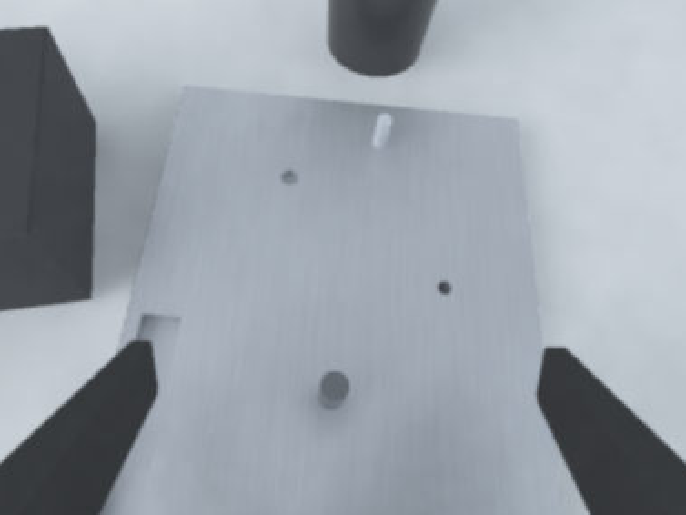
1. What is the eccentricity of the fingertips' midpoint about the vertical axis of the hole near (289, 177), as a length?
About 3 inches
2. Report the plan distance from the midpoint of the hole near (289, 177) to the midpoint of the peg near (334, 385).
About 3 inches
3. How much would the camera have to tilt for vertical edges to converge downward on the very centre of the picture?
About 26 deg
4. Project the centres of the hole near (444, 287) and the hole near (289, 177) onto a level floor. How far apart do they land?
About 3 inches
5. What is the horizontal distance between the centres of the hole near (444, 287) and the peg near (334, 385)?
About 2 inches
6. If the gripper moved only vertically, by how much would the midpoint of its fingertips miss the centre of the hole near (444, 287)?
About 2 inches
